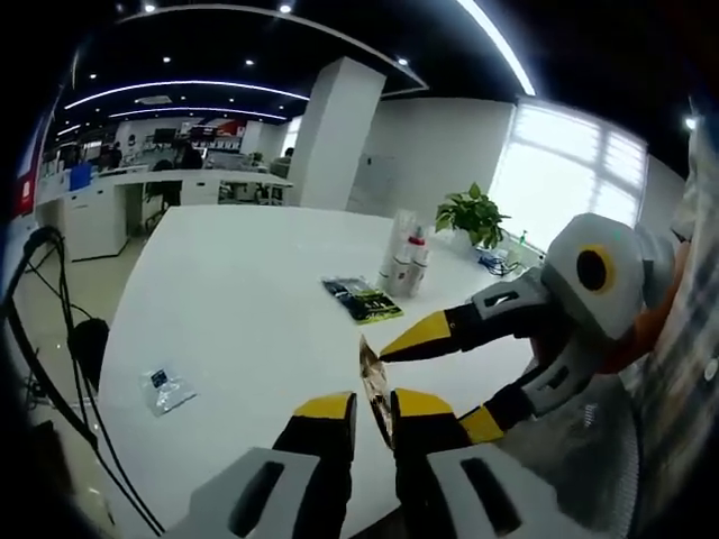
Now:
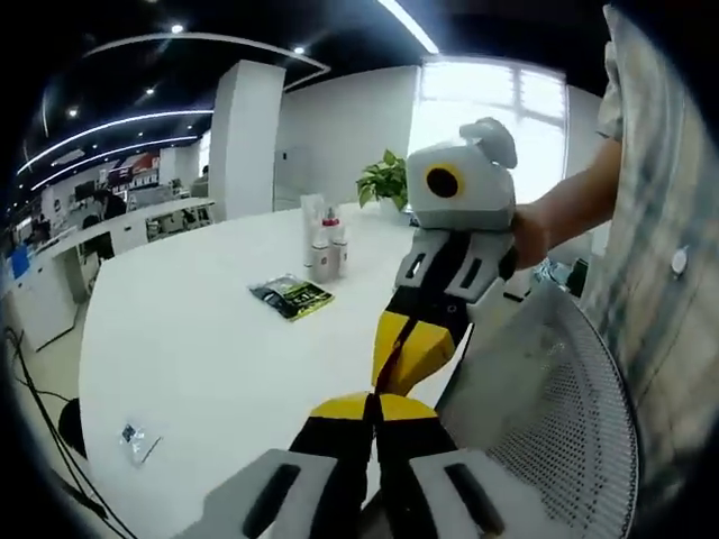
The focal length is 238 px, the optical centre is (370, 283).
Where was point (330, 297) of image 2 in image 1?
[400, 311]
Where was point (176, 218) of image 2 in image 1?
[250, 189]
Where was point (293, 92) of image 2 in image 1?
[390, 101]
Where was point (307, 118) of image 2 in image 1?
[398, 130]
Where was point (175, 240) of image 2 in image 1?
[249, 210]
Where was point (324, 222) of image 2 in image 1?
[410, 239]
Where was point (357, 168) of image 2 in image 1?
[440, 193]
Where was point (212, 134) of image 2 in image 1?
[303, 120]
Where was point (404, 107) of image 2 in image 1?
[494, 143]
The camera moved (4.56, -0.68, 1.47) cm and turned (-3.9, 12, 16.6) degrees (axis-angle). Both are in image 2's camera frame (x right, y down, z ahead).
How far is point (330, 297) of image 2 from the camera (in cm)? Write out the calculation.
In image 1: (400, 311)
Lens distortion: small
Corrected for the turn = (400, 311) rotated by (3.9, -12, -16.6) degrees = (355, 292)
Parallax in x = 355 − 330 = 25 px
Pixels from centre = 355 − 370 = -15 px
Depth = (focal length × move right − pixels from centre × move ahead) / parallax = (238 × 4.56 − (-15) × 1.47) / 25 = (1085.28 − (-22.05)) / 25 = 1107.33 / 25 = 44.3 cm
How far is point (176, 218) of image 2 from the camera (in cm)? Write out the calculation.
In image 1: (250, 189)
Lens distortion: too large to triangulate
Depth by eye ≈ 285.2 cm
